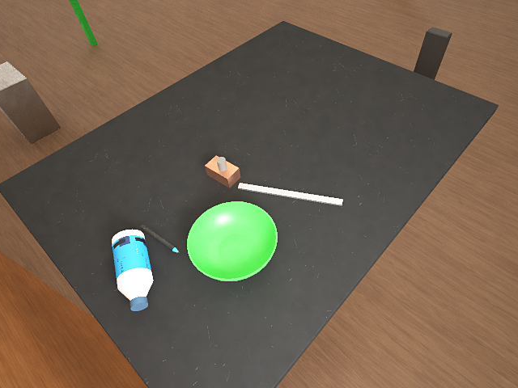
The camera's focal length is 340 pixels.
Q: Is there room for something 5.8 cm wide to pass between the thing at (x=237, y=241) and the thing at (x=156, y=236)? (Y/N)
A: N.
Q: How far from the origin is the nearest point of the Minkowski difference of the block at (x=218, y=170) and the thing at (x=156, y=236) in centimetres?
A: 18.9
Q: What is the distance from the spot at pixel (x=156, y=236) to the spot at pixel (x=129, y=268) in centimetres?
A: 11.3
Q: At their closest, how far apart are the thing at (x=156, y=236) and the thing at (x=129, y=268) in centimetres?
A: 1.7
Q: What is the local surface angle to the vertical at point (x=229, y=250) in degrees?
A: 90
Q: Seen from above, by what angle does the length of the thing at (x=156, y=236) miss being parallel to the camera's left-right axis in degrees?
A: 37
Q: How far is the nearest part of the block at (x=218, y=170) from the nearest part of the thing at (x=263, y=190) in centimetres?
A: 1.2
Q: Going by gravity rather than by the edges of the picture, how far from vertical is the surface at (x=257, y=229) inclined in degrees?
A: 54
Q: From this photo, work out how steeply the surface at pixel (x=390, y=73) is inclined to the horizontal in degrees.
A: 0
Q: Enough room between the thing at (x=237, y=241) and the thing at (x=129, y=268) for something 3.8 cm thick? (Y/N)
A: Y.
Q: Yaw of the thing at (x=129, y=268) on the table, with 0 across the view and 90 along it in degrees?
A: 69
